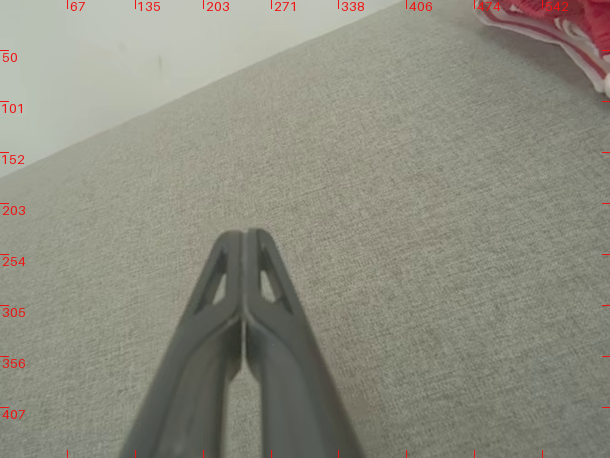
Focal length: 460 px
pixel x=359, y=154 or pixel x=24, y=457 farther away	pixel x=359, y=154
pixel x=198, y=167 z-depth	29.7 cm
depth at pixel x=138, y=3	53.7 cm
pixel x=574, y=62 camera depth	25.0 cm
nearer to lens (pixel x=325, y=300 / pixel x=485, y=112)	pixel x=325, y=300
